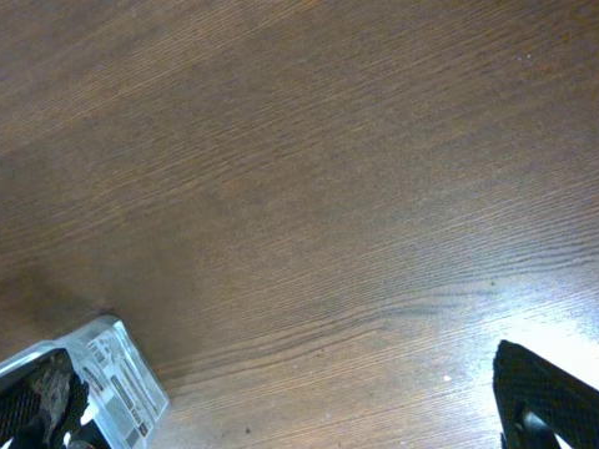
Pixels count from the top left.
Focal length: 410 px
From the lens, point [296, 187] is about 347 millimeters away.
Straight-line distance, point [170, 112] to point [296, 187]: 128 millimeters.
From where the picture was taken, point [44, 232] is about 367 millimeters away.
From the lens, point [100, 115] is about 349 millimeters away.
